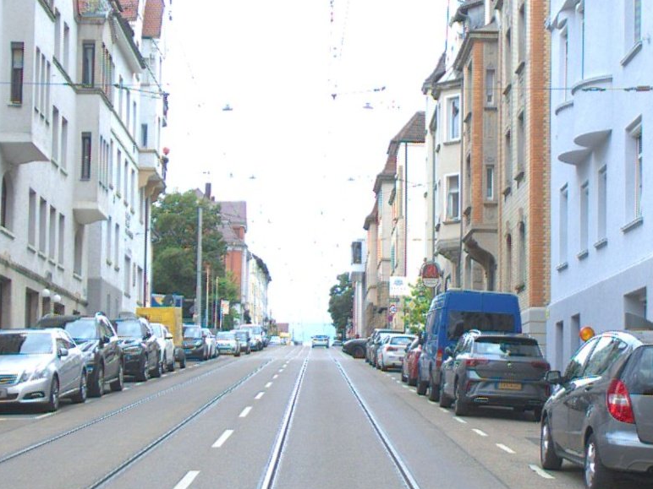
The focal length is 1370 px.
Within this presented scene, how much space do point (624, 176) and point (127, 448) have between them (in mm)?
14316

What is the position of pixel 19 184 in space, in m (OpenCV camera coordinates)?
(-9.06, -1.68, 40.62)

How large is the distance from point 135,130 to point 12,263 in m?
28.2

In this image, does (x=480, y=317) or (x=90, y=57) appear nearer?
(x=480, y=317)

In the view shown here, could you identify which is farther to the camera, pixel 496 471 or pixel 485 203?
pixel 485 203

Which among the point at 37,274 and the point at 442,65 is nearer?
the point at 37,274

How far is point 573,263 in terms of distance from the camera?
33122 millimetres

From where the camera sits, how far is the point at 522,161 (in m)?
41.9

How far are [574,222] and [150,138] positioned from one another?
38.5 meters

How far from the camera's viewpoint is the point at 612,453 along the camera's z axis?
1289 cm

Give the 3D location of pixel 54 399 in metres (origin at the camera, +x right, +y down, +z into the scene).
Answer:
(-4.84, 2.63, 24.31)

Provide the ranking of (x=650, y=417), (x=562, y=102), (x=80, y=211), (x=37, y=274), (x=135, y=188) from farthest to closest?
1. (x=135, y=188)
2. (x=80, y=211)
3. (x=37, y=274)
4. (x=562, y=102)
5. (x=650, y=417)

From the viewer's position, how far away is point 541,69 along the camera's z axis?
1560 inches

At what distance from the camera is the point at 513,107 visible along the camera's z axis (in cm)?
4396

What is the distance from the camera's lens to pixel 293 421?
73.4ft

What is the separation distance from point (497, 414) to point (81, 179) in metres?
27.2

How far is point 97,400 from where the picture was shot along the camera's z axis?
2738 centimetres

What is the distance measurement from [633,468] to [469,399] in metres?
12.1

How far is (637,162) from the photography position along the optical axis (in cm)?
2746

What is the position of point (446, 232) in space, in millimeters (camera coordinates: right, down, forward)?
(5107, -478, 58324)

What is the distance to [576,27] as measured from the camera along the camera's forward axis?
103ft

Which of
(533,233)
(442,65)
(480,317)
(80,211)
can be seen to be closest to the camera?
(480,317)

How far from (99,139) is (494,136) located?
47.4ft
